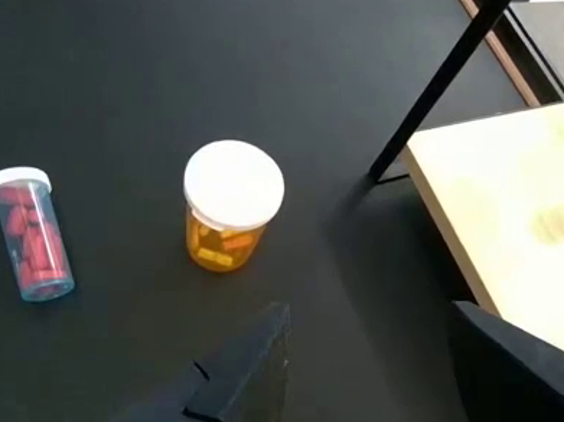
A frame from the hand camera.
Query: Is this statement true or false: the red-pill bottle near <16, 185> is not to the right of the white cap near <234, 180>?
Result: True
Query: What sign is the red-pill bottle near <16, 185>'s horizontal offset from centre if rightward counts as positive, positive or negative?
Result: Negative
